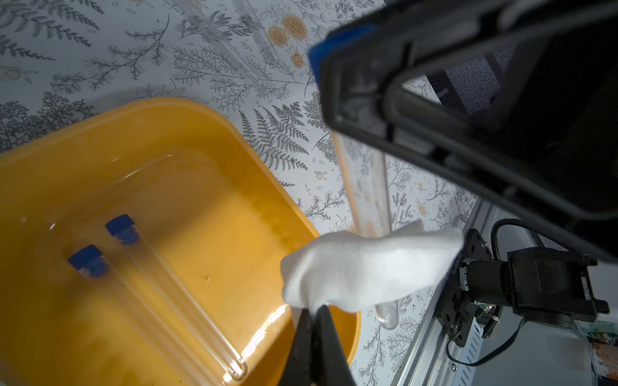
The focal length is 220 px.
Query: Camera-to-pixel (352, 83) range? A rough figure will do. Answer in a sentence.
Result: The distance from the camera to pixel (352, 83) is 2 in.
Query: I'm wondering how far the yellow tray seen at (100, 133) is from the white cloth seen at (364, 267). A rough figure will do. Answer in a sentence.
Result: The segment joining the white cloth seen at (364, 267) and the yellow tray seen at (100, 133) has a length of 7 in.
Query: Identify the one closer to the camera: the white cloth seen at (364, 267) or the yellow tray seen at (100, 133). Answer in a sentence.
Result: Looking at the white cloth seen at (364, 267) and the yellow tray seen at (100, 133), what sits nearer the lens is the white cloth.
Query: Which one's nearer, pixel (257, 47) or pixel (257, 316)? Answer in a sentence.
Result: Of pixel (257, 47) and pixel (257, 316), the shallower in depth is pixel (257, 316).
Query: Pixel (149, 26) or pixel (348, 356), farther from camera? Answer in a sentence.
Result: Checking pixel (149, 26) against pixel (348, 356), the farther from the camera turns out to be pixel (149, 26).
